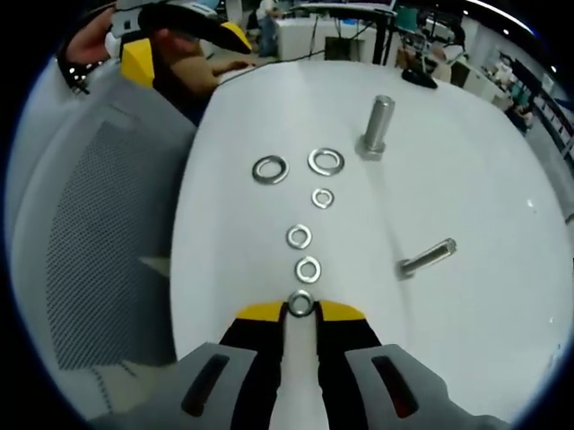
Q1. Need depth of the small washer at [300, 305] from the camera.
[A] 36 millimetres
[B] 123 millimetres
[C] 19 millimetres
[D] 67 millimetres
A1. [B]

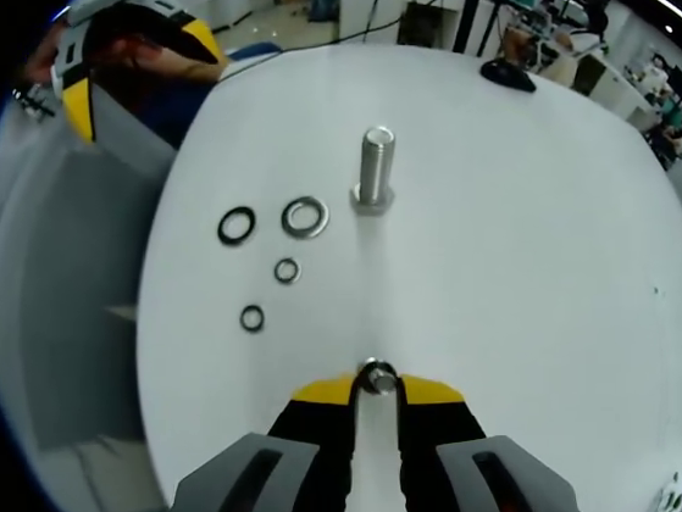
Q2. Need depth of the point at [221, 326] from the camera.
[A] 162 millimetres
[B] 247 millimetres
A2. [A]

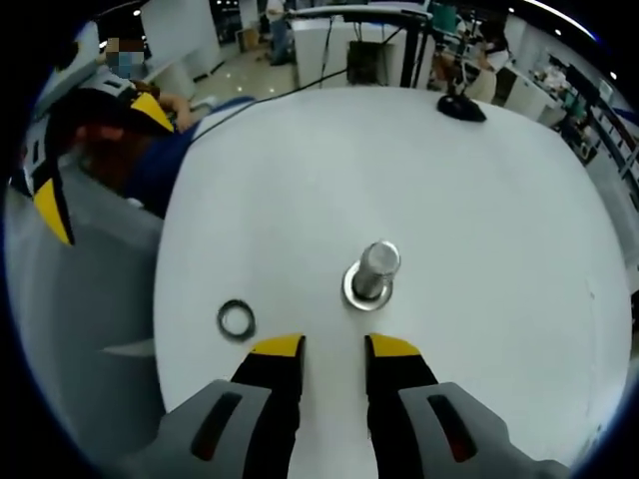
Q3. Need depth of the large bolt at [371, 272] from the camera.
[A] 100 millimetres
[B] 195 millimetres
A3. [A]

